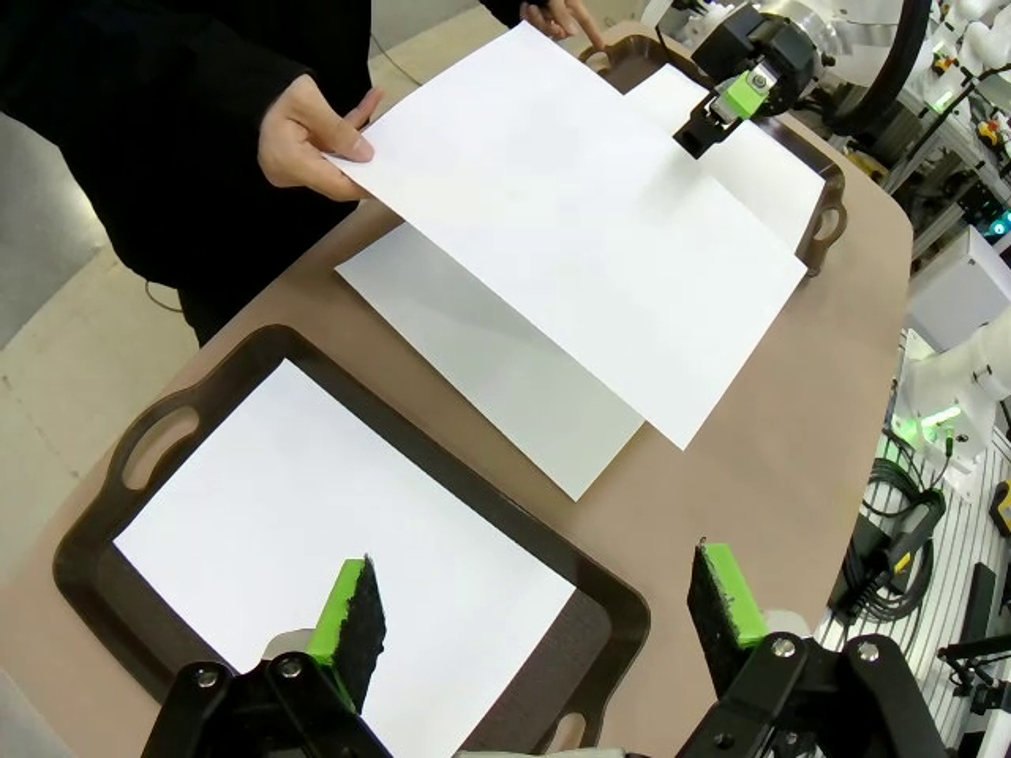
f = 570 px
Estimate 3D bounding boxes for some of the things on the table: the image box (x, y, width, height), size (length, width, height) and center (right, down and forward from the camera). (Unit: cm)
- dark brown tray: [54, 325, 595, 427]; [41.9, 29.2, 2.0]; [-11.9, 16.3, 37.2] cm

